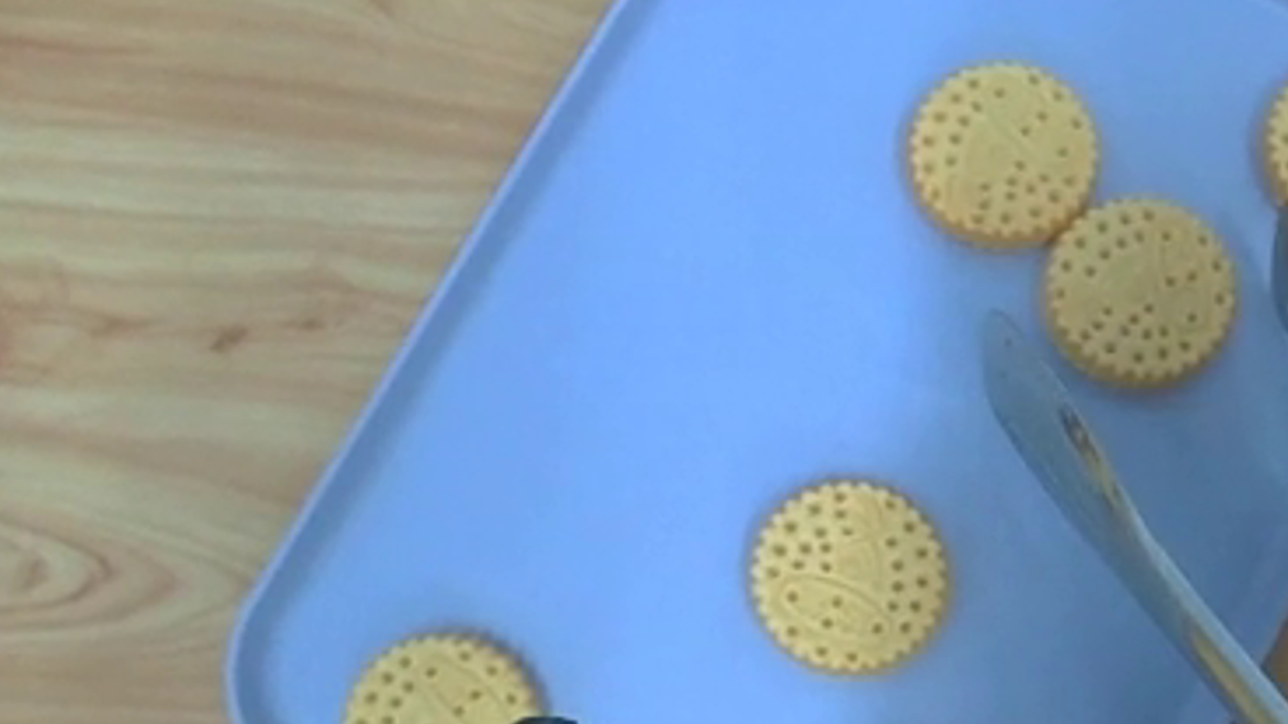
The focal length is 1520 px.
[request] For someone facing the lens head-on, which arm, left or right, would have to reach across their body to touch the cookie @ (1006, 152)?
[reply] right
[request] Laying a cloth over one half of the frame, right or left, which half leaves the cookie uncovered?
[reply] left
